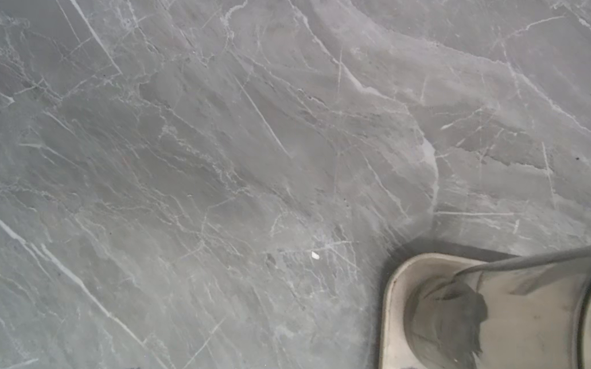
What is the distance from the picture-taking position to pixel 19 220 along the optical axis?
9.00 inches

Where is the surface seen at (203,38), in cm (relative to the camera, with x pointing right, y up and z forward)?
(-6.8, 10.0, 27.6)

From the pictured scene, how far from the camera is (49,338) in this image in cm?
22.1

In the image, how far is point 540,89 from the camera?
0.329m

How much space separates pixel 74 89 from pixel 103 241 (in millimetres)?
98

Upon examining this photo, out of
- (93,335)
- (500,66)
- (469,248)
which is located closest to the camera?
(93,335)

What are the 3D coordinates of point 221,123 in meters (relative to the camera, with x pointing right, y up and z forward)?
(-0.053, 0.040, 0.267)

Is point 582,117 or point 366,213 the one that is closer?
point 366,213

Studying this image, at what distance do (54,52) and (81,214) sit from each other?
10.7 centimetres

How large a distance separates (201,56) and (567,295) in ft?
0.797

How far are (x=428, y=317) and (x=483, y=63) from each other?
0.203 m

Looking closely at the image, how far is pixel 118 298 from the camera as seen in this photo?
232 millimetres

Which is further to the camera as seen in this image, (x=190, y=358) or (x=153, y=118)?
(x=153, y=118)

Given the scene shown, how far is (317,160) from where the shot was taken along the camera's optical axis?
0.276 metres

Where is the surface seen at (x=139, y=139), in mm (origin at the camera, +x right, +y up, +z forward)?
(-106, 29, 253)

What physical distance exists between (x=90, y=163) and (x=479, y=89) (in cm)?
29.6

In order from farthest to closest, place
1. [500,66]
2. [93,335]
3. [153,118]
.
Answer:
[500,66]
[153,118]
[93,335]

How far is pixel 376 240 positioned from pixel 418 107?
4.08 inches

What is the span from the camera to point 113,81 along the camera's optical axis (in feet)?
0.841

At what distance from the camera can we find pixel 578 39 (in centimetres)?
34.8

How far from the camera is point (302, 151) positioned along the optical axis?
0.903 feet

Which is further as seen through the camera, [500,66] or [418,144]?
[500,66]

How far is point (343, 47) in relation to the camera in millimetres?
299
